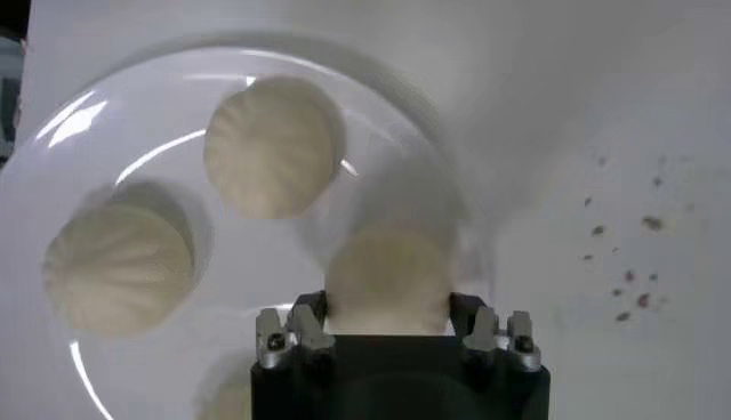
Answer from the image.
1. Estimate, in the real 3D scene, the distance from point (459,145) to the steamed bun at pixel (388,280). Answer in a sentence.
A string stretched from point (459,145) to the steamed bun at pixel (388,280) would measure 108 mm.
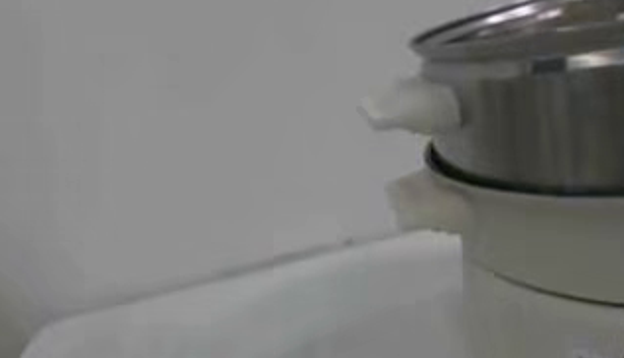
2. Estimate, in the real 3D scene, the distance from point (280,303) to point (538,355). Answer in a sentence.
A string stretched from point (280,303) to point (538,355) would measure 308 mm.
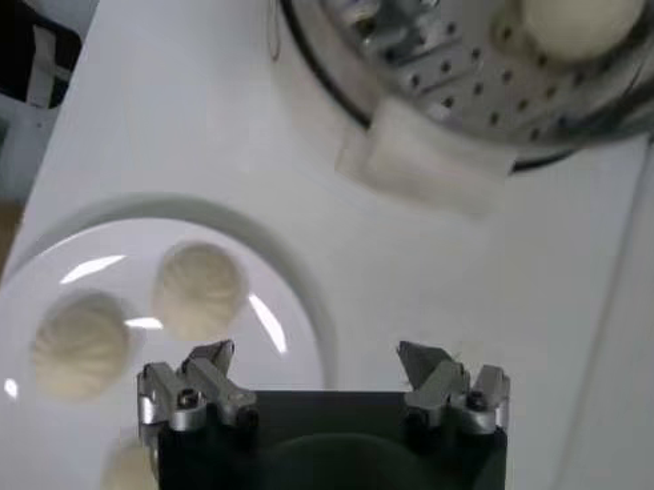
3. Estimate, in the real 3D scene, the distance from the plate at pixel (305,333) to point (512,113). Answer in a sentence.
A string stretched from the plate at pixel (305,333) to point (512,113) would measure 251 mm.
